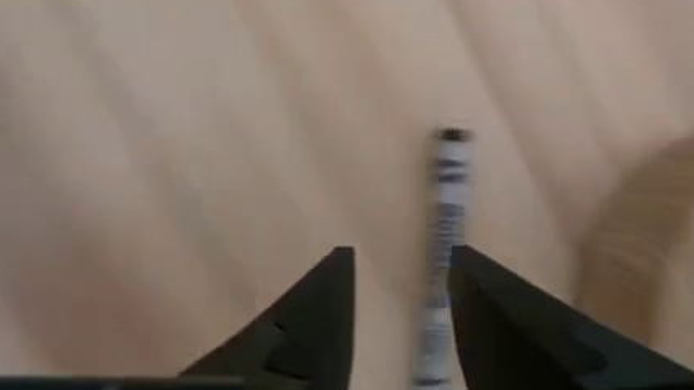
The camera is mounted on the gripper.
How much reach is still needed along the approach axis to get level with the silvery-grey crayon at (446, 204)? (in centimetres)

It's 4.9 cm.

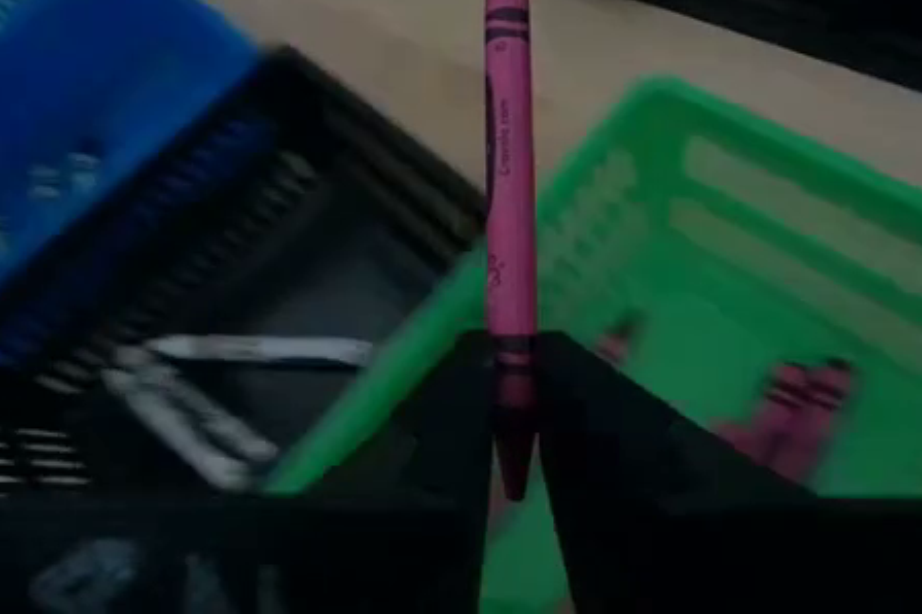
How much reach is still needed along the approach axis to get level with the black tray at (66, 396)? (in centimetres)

It's 9.7 cm.

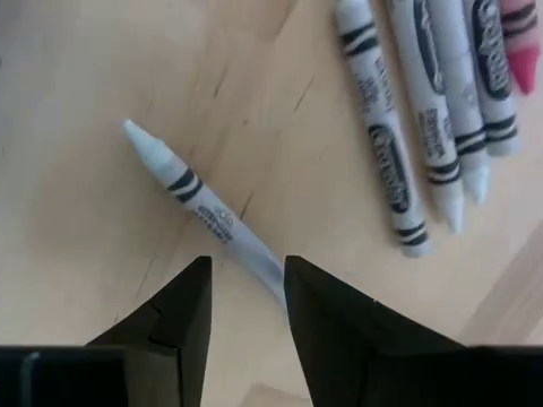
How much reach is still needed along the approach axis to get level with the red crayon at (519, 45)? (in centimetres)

It's 1.3 cm.

